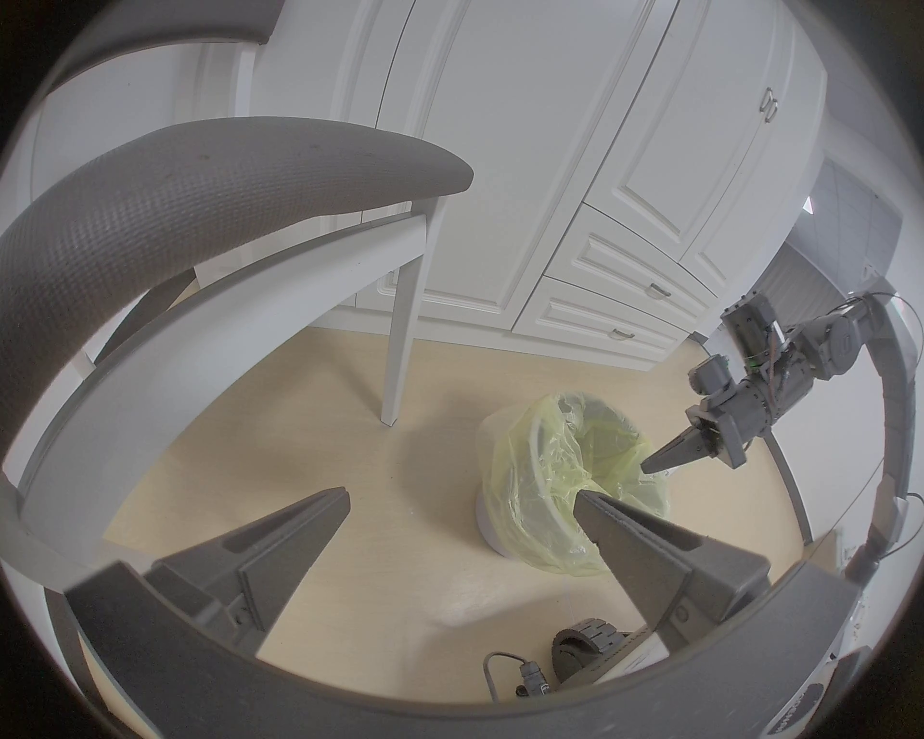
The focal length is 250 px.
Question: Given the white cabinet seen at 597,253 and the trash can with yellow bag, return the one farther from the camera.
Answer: white cabinet

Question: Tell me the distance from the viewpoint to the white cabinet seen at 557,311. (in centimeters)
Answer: 63.3

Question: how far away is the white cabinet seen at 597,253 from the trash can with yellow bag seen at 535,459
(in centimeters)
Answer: 50.8

